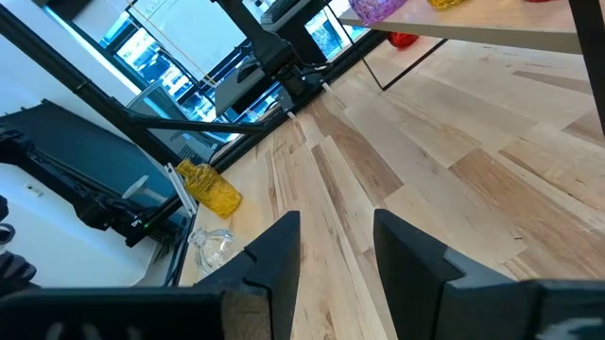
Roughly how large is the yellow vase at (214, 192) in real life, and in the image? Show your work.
Physical span ≈ 13.4 cm
Endpoints: (181, 162), (235, 211)
Apparent span = sqrt((235 - 181)^2 + (211 - 162)^2) = 73 px
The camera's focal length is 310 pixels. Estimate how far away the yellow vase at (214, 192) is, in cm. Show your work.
Depth = focal length * physical span / apparent span = 310 * 13.4 / 73 = 56.9 cm
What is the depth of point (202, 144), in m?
2.066
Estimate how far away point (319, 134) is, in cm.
58.4
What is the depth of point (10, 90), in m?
2.817
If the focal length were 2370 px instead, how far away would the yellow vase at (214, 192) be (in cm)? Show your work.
Depth = focal length * physical span / apparent span = 2370 * 13.4 / 73 = 435.0 cm
